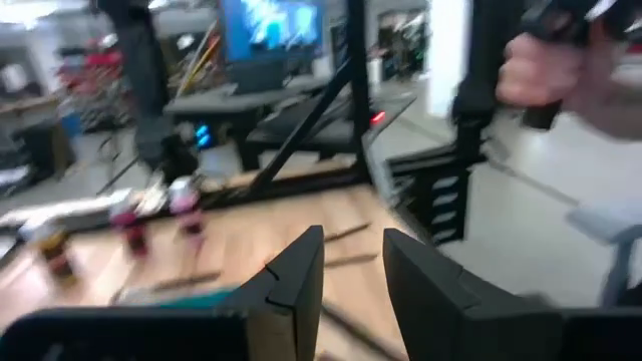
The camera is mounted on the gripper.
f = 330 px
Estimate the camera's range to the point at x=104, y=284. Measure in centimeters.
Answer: 44.2 centimeters
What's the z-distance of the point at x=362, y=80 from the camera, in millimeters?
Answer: 589 millimeters
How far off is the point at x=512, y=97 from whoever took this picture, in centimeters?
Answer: 33.2 centimeters
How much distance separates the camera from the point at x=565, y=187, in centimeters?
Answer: 230.6 centimeters
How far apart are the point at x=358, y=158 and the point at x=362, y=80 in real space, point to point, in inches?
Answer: 5.9 inches
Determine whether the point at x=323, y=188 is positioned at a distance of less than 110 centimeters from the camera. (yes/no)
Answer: yes
